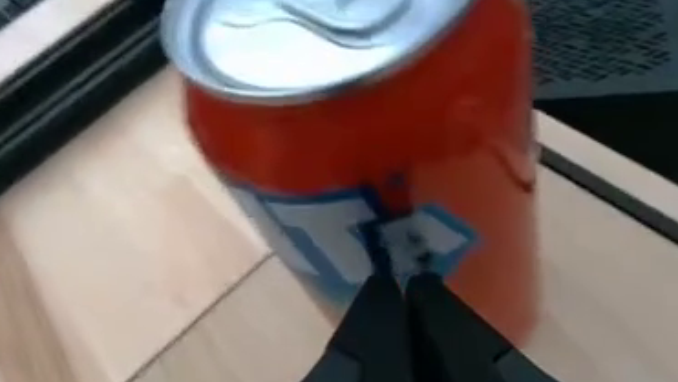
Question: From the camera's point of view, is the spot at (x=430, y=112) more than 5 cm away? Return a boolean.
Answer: True

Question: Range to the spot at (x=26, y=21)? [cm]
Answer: 47.8 cm

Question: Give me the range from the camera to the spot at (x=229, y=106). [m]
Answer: 0.100 m

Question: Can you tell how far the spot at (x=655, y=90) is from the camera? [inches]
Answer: 23.1 in

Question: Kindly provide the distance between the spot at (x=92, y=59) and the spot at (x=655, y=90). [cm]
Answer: 52.1 cm

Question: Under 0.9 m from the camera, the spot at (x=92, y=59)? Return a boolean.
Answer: True

